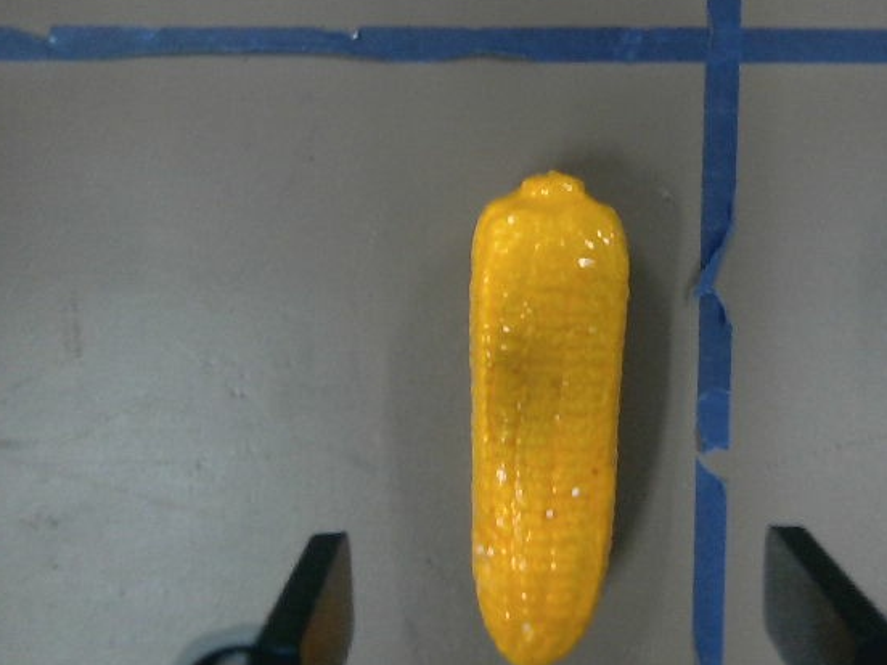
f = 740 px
Along where the gripper points, the separation between its tips and the cob at <548, 444> is 27 mm.
To point right at the cob at <548, 444>, the image-frame shift for the gripper is up.
